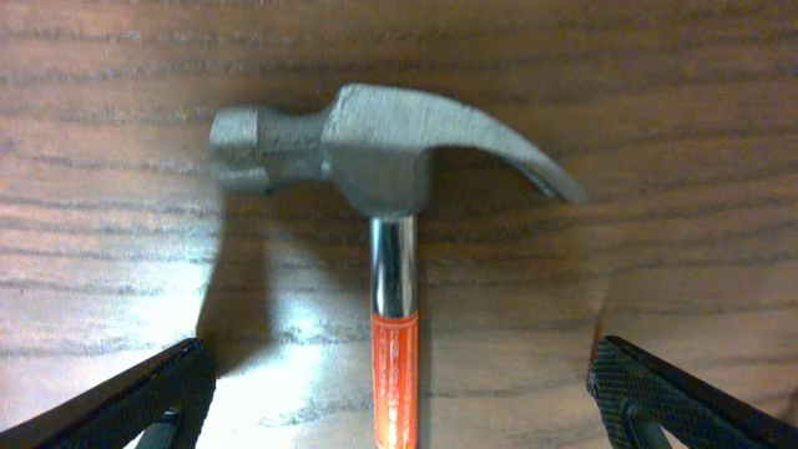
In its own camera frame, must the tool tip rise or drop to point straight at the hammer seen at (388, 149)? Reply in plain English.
Pointing the TCP at the hammer seen at (388, 149) means moving it in the image up.

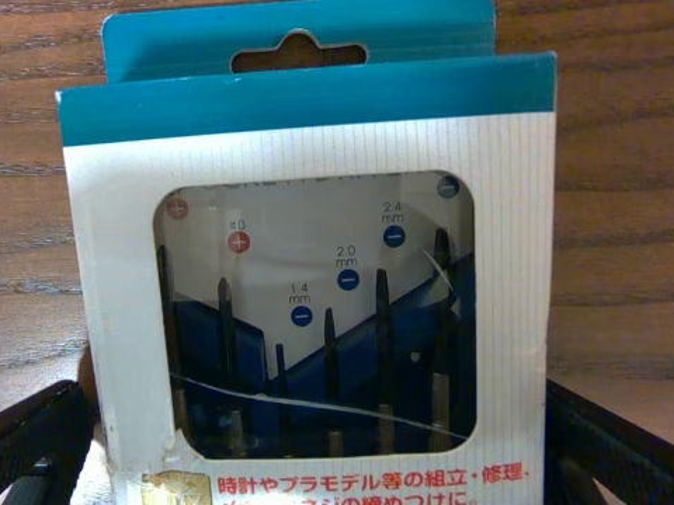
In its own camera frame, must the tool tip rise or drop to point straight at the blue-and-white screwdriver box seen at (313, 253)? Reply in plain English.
Pointing the TCP at the blue-and-white screwdriver box seen at (313, 253) means moving it in the image up.

